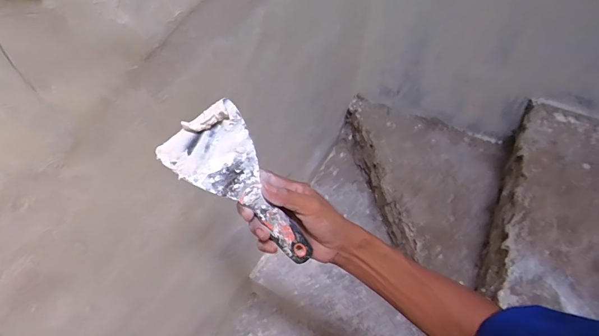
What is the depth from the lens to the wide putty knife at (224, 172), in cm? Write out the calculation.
Opposite edges: (178, 130), (312, 254)
True span across the view ≈ 20.2 cm
Span in the image = √((312 − 178)² + (254 − 130)²) = 183 px
Focal length ≈ 360 px
Depth = focal length × true span ÷ span in the image = 360 × 20.2 ÷ 183 = 39.7 cm
